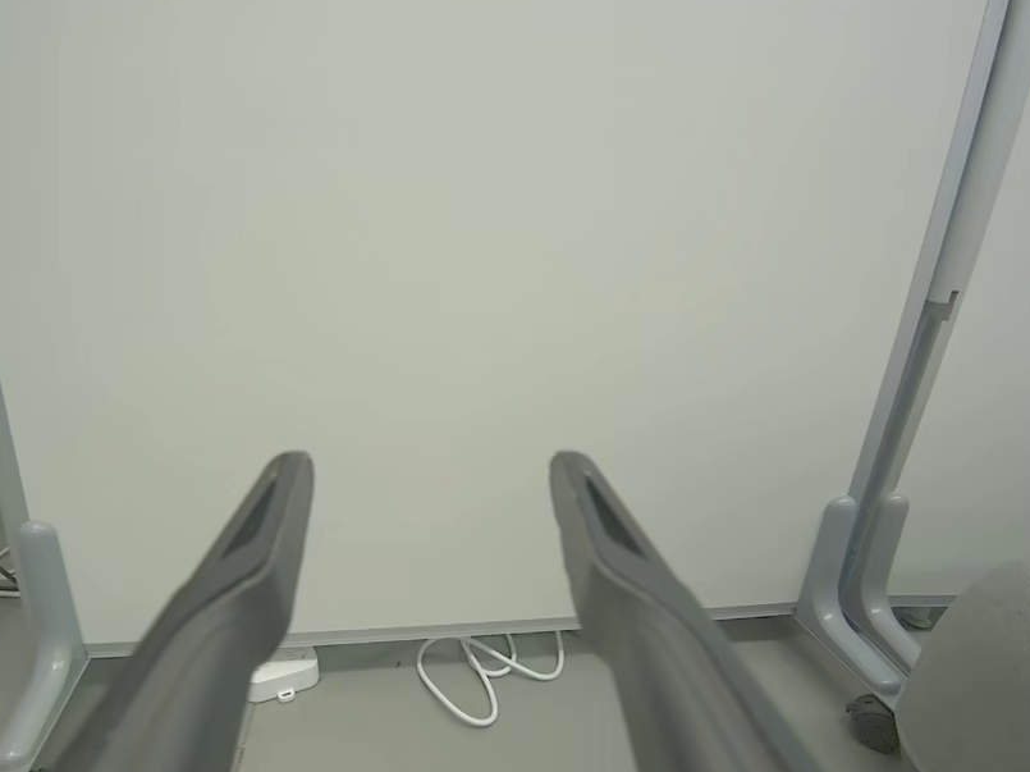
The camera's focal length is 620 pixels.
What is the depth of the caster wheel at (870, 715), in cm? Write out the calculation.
Actual span ≈ 7.4 cm
Opposite edges: (861, 695), (887, 753)
Apparent span = √((887 - 861)² + (753 - 695)²) = 64 px
Distance = focal length · actual span / apparent span = 620 · 7.4 / 64 = 71.7 cm
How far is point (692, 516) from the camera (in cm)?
77.0
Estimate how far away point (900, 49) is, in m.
0.59
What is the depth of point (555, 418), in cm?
69.4
